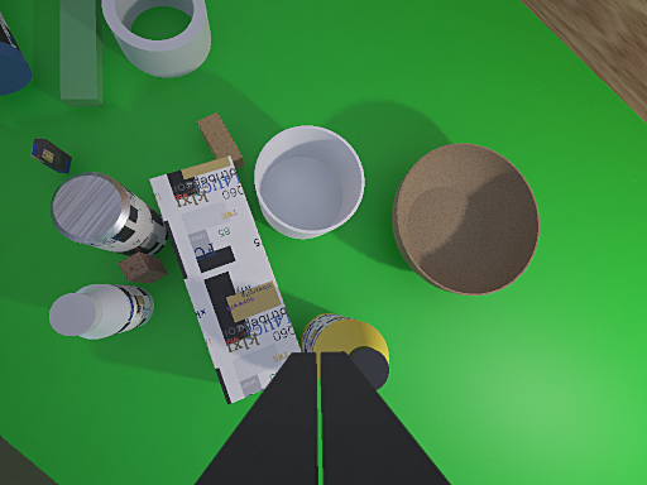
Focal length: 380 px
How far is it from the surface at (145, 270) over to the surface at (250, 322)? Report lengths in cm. 10.1
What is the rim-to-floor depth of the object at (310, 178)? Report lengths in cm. 6.8
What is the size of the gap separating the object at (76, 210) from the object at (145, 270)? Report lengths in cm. 0.5
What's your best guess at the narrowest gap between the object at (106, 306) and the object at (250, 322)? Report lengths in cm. 4.6
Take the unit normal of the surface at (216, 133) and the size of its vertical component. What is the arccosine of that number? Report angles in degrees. 0
